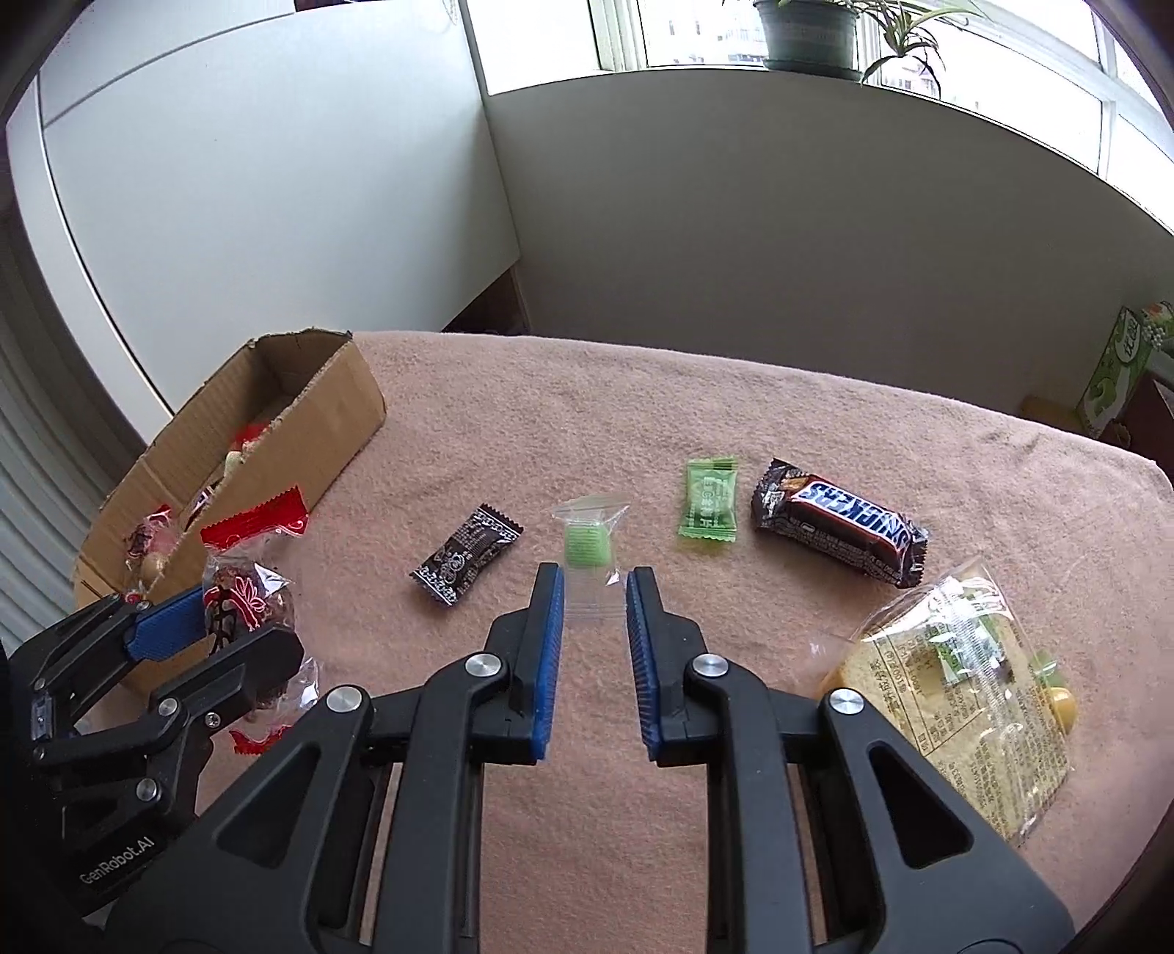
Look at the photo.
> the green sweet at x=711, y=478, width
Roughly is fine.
approx. 1 inch
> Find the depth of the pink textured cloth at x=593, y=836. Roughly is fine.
approx. 5 inches
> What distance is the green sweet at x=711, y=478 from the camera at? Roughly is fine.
approx. 8 inches
